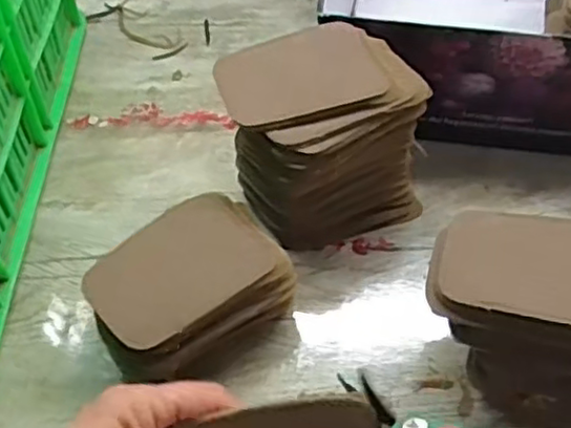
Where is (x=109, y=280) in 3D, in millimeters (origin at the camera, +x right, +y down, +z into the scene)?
(-114, 43, 461)

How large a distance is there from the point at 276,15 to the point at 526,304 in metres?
0.483

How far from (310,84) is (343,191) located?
0.085 metres

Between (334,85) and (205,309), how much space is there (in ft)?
0.603

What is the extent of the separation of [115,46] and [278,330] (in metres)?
0.395

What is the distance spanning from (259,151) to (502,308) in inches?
8.00

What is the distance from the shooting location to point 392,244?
22.01 inches

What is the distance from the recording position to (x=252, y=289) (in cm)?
46.9

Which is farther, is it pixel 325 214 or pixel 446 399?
pixel 325 214

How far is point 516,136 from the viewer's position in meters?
0.611

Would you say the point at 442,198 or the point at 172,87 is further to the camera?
the point at 172,87

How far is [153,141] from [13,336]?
0.716 feet

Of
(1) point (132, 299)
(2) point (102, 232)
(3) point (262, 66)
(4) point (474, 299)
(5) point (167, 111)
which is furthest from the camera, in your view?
(5) point (167, 111)

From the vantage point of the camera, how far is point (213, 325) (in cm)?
45.9

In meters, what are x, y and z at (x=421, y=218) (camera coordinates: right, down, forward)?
(0.112, 0.004, 0.578)

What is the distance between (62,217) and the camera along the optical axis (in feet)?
1.935

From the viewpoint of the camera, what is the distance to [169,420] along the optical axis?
30.9 centimetres

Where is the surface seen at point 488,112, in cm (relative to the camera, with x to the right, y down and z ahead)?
(17.2, -8.6, 59.4)

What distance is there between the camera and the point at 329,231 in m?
0.552

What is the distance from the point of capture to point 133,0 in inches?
31.87

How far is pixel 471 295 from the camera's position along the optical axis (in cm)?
41.2

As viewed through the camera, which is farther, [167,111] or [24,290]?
[167,111]

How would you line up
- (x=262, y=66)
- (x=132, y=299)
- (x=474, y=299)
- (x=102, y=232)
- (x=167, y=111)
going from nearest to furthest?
(x=474, y=299) → (x=132, y=299) → (x=262, y=66) → (x=102, y=232) → (x=167, y=111)
